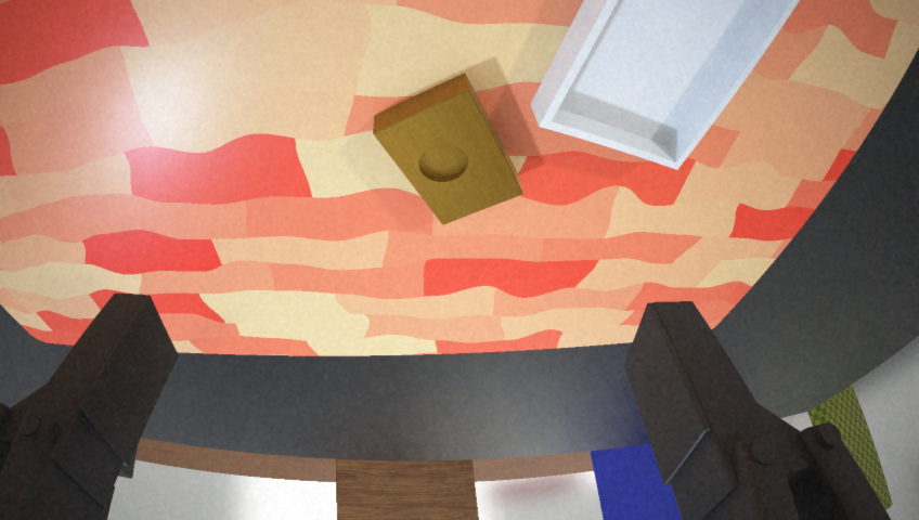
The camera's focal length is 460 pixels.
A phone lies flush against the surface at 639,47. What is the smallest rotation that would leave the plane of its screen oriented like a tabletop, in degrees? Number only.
0
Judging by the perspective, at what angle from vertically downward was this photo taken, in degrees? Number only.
52
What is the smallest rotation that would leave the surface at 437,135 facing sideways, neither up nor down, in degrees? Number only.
90
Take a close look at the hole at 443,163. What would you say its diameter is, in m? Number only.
0.02
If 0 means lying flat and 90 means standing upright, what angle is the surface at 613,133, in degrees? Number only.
90
